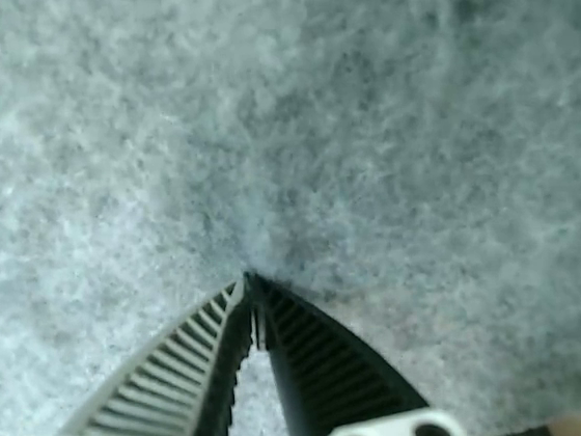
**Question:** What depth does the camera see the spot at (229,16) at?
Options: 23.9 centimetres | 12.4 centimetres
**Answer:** 12.4 centimetres

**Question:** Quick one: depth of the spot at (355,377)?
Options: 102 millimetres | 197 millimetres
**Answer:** 102 millimetres

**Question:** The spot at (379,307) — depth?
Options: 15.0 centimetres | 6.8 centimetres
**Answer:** 15.0 centimetres

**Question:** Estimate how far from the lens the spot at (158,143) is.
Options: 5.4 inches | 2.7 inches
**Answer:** 5.4 inches

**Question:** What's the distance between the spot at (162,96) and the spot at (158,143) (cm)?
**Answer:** 1.4 centimetres

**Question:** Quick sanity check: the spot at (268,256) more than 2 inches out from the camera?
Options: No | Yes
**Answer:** Yes

